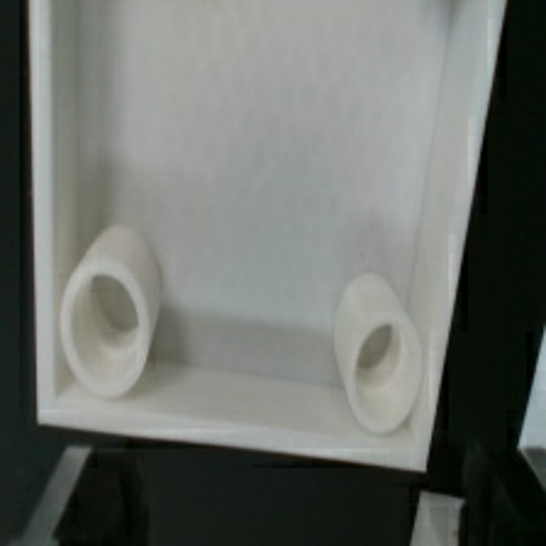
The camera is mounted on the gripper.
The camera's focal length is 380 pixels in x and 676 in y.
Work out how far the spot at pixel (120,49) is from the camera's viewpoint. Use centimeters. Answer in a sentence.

Its depth is about 15.2 cm.

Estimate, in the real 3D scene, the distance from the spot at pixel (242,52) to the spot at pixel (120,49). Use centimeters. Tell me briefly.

Estimated: 4.8 cm.

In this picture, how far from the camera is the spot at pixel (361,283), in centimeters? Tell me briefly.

Roughly 16.7 cm from the viewpoint.

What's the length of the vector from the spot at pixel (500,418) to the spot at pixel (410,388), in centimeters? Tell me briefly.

Roughly 8.7 cm.

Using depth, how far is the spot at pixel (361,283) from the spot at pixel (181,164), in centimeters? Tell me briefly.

Around 8.2 cm, point to point.

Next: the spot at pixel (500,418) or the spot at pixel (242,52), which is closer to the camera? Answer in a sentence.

It's the spot at pixel (242,52).

